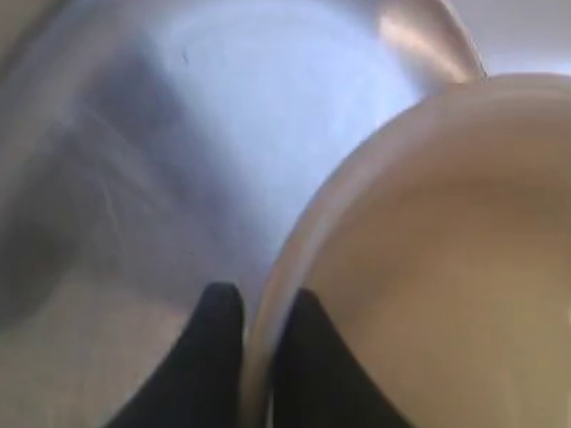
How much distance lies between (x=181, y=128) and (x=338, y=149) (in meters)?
0.07

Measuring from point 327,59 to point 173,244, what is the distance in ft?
0.28

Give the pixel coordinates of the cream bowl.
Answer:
[520, 274]

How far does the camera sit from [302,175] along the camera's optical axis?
0.764 ft

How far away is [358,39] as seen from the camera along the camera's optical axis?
0.816 feet

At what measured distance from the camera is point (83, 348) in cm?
18.3

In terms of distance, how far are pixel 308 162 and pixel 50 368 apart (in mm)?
103

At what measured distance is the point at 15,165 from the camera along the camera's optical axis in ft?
0.54

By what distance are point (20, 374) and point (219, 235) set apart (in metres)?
0.07

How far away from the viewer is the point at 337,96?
0.24 metres

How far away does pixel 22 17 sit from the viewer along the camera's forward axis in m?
0.17

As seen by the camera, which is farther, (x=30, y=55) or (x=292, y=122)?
(x=292, y=122)

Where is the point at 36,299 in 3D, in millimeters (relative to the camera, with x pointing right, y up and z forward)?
(-61, -21, 173)

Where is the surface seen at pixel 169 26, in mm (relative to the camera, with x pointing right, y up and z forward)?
(-32, 52, 190)

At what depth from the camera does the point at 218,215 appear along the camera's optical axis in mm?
210

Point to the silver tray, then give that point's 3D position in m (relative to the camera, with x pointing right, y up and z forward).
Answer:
[163, 100], at (-0.034, 0.031, 0.194)

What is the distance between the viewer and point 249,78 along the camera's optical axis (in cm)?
21.5
